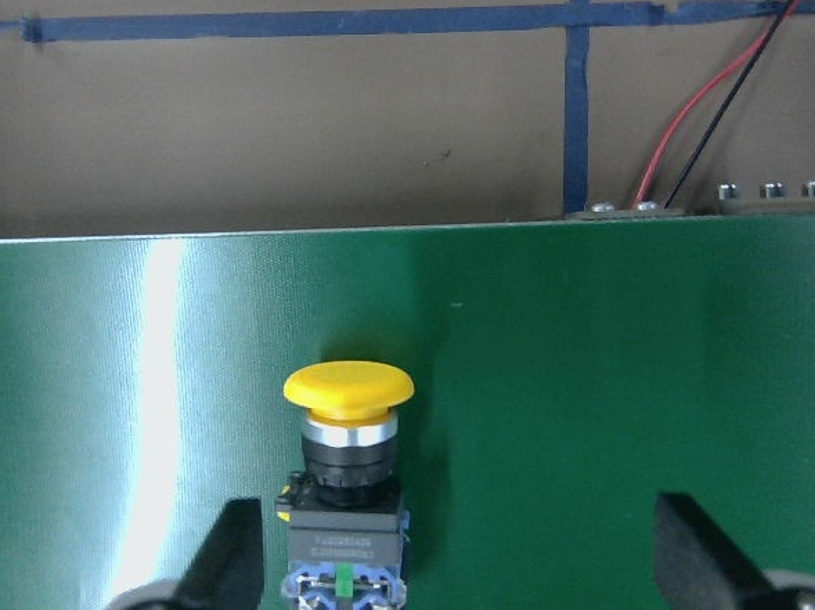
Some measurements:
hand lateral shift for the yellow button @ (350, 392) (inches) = left 1
